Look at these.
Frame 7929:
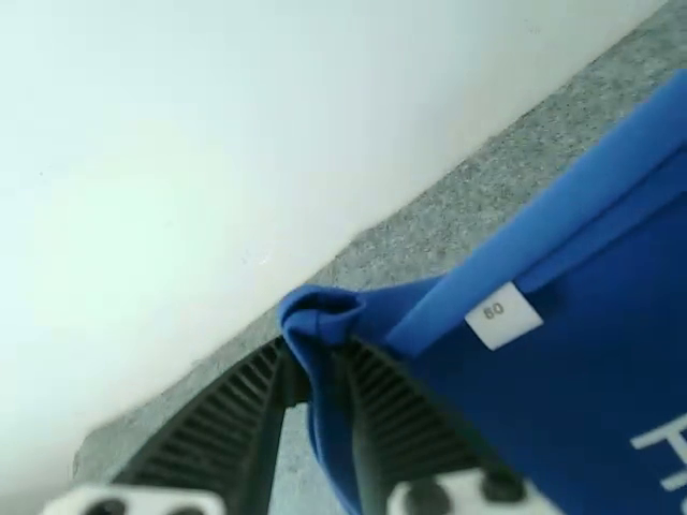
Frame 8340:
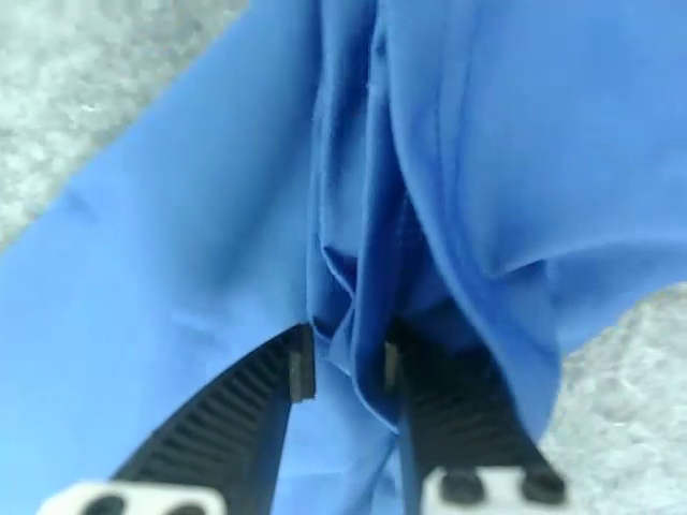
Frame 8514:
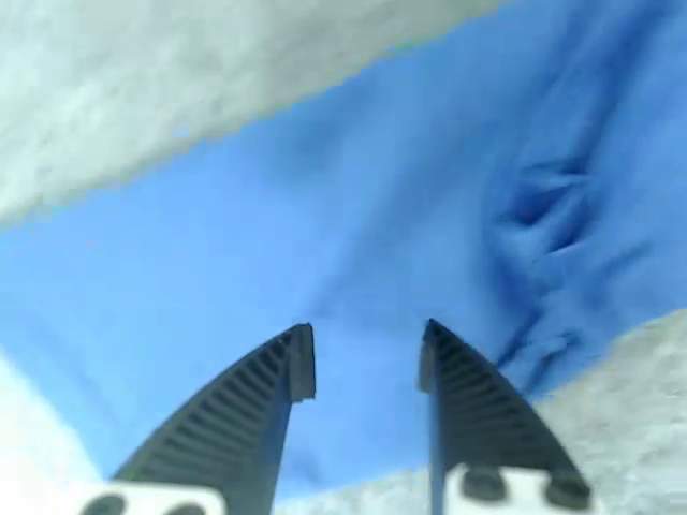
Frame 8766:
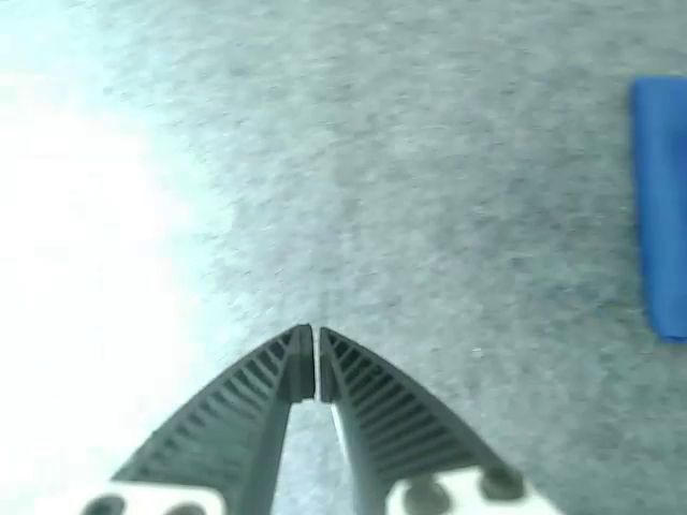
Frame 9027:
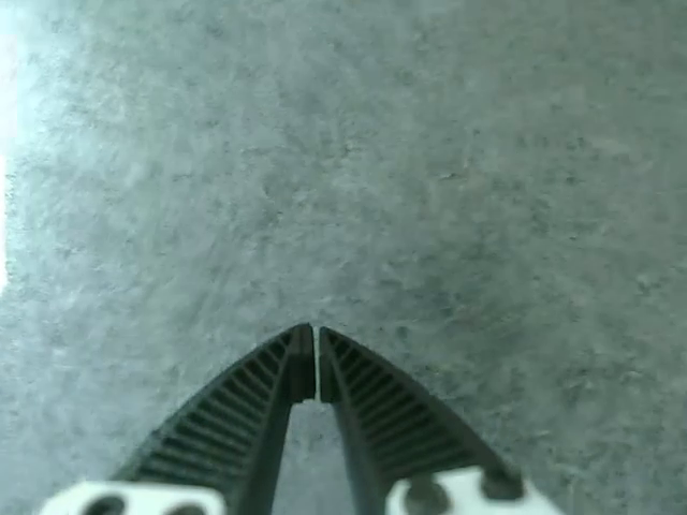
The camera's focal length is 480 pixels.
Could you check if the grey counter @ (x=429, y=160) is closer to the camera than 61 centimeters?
yes
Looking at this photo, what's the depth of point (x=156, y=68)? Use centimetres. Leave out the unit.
29.6
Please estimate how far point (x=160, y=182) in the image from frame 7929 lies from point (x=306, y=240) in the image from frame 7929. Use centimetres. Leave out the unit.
10.8
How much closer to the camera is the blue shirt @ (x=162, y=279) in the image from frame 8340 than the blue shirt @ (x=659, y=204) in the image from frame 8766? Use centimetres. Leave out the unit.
14.5
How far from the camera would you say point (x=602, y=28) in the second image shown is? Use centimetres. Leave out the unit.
9.9
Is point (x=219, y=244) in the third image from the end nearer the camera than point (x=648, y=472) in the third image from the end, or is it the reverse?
point (x=219, y=244) in the third image from the end
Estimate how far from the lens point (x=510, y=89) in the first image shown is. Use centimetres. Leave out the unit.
30.3
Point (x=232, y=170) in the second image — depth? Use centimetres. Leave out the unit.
10.9
